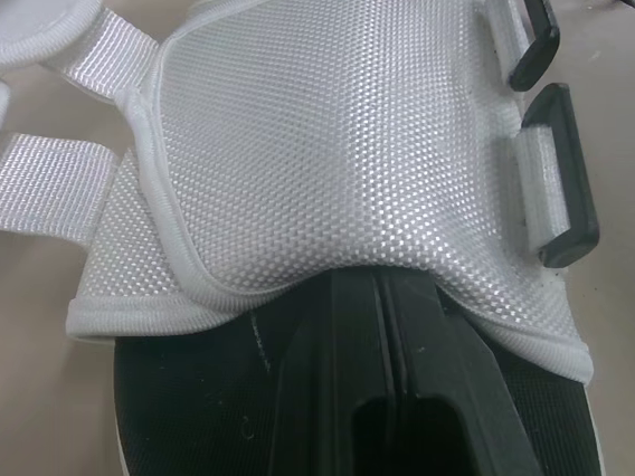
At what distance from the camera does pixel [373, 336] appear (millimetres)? ~61 mm
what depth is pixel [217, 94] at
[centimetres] ~10.8 cm
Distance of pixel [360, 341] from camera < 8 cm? yes
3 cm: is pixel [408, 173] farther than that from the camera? yes
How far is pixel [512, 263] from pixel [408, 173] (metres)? ~0.026 m
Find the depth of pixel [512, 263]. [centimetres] ~8.3 cm
